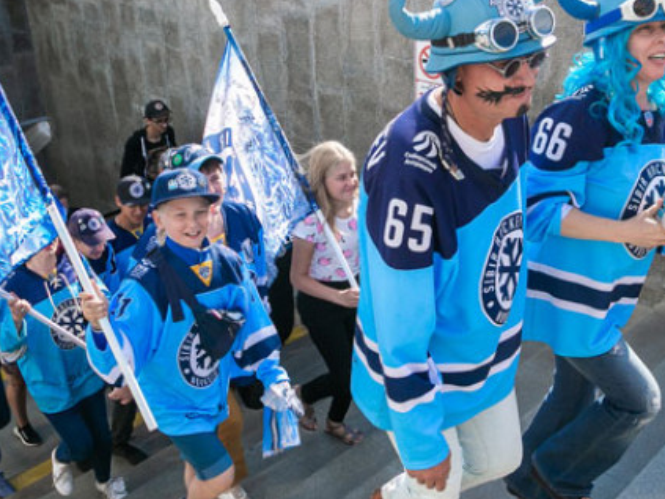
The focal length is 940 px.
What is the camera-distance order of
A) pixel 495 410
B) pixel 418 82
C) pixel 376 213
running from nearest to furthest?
pixel 376 213, pixel 495 410, pixel 418 82

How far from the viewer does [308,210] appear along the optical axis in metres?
4.89

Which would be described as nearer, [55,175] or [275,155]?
[275,155]

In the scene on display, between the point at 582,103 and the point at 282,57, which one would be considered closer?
the point at 582,103

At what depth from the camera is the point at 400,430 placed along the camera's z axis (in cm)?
277

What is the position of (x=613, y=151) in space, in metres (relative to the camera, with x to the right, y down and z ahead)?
(0.97, -0.33, 3.24)

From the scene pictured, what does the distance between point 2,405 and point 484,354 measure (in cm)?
390

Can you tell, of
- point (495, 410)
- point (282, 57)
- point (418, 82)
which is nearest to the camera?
point (495, 410)

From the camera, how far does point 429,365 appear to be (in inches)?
108

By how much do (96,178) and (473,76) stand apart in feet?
31.2

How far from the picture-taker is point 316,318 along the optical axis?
5162 millimetres

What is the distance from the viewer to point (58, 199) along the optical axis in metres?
6.30

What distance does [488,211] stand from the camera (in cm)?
274

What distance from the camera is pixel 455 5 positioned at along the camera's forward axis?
2.59 metres

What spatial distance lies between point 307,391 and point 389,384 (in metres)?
2.79

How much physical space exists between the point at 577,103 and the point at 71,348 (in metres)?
3.19

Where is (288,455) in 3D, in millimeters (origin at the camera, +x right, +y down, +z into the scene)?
(-256, 1195, 5429)

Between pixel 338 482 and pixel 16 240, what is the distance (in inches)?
88.3

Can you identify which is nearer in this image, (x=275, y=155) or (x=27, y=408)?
(x=275, y=155)

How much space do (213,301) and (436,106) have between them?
1.64 meters

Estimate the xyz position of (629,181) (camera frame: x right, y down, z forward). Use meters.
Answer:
(1.03, -0.23, 3.27)

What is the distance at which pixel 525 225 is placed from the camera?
3249mm

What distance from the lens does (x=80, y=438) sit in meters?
5.42
